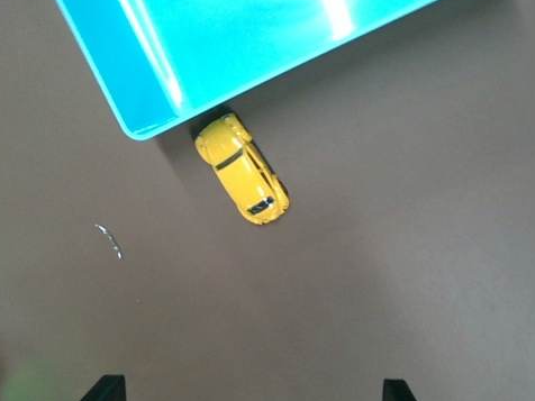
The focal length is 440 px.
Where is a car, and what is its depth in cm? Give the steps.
Location: (243, 170)
Opposite edges: (209, 122), (276, 219)
Apparent size = √((276 − 209)² + (219 − 122)²) = 118 px
True size ≈ 10.8 cm
Distance = focal length × true size / apparent size = 440 × 10.8 / 118 = 40.3 cm
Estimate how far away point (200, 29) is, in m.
0.39
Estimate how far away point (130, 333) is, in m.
0.48
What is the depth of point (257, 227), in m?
0.44
